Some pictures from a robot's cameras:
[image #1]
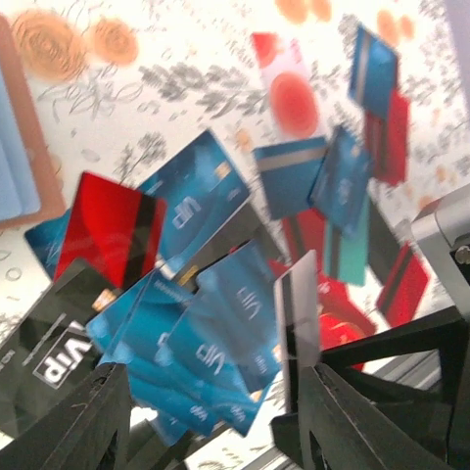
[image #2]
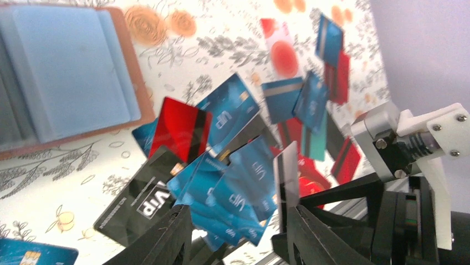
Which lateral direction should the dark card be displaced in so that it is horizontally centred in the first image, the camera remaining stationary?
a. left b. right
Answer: b
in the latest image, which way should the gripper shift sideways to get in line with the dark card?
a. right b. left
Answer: b
